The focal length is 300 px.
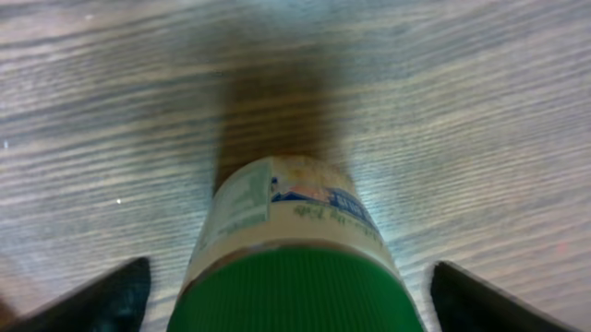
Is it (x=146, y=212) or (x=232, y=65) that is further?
(x=146, y=212)

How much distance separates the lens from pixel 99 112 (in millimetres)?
114

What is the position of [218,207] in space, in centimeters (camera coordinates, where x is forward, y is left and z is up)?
(10.7, 2.7, -1.5)

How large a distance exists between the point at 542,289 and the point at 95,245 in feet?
0.773

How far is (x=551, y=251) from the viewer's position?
156 mm

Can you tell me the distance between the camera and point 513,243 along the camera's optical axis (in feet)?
0.501

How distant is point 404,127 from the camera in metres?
0.125

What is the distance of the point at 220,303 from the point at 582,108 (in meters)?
0.161

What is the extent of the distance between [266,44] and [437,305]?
0.102 m

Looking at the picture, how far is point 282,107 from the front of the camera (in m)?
0.118

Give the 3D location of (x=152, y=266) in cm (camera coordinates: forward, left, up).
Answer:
(14.3, 6.8, -4.9)

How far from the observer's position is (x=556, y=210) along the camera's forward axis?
5.76 inches

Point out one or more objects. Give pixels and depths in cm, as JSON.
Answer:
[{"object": "green cap", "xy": [295, 290], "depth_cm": 6.1}]

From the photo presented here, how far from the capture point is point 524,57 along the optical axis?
0.382 ft

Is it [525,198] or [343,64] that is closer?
[343,64]

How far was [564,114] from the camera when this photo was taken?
4.99 inches

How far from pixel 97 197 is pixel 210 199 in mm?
48

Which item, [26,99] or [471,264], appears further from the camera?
[471,264]
